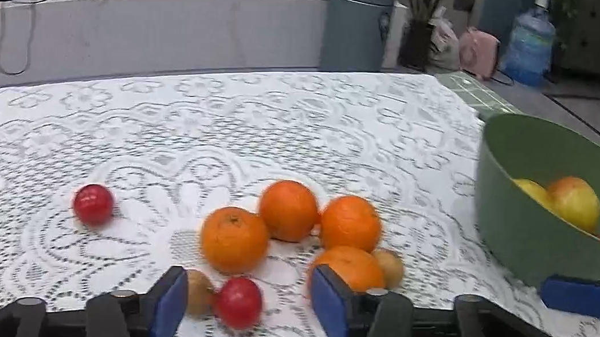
I'm curious how wide the red tomato at x=238, y=301 is. I need it in centimetres. Approximately 2.8 cm
Is the red tomato at x=238, y=301 or the grey bin the nearer one? The red tomato
How far from the red tomato at x=238, y=301 is the grey bin at x=359, y=11 (centimetres)? Approximately 140.4 cm
